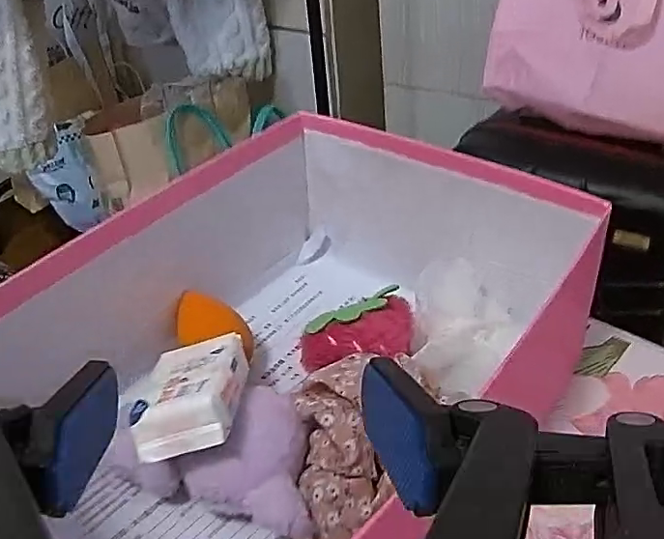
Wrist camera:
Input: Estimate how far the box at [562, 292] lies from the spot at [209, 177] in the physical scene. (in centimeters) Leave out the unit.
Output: 20.2
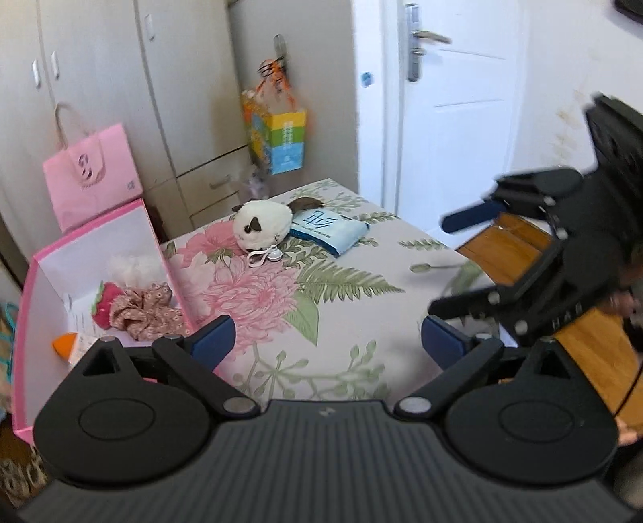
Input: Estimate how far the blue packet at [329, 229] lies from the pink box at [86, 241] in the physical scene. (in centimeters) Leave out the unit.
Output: 35.9
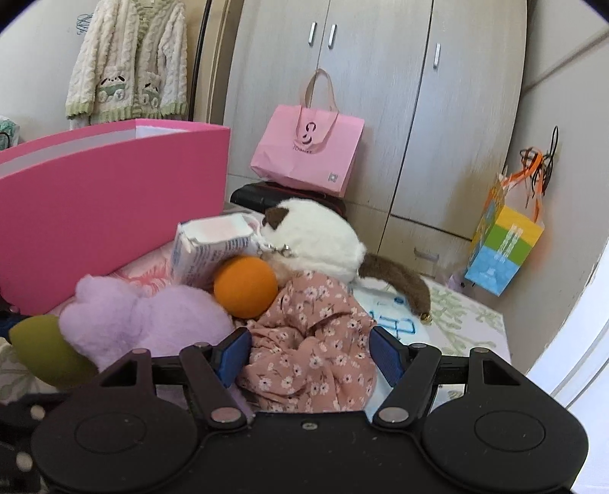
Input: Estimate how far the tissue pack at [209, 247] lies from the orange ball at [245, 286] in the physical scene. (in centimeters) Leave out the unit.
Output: 3.1
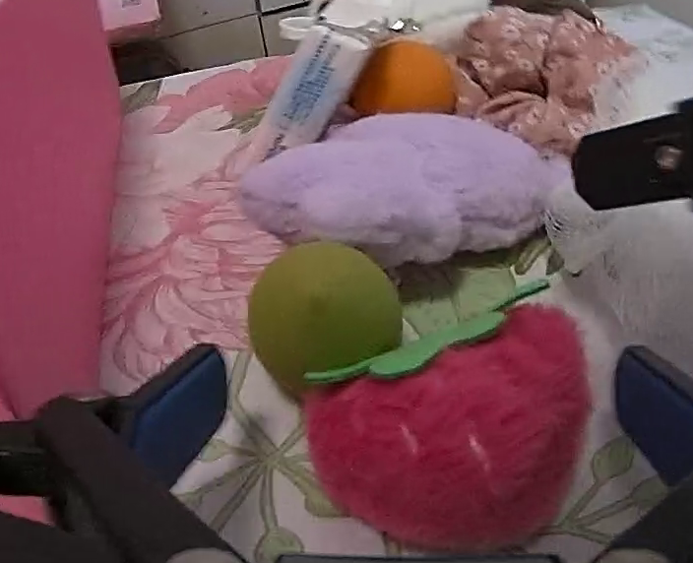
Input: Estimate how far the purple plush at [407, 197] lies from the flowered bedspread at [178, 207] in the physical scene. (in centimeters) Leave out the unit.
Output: 12.4
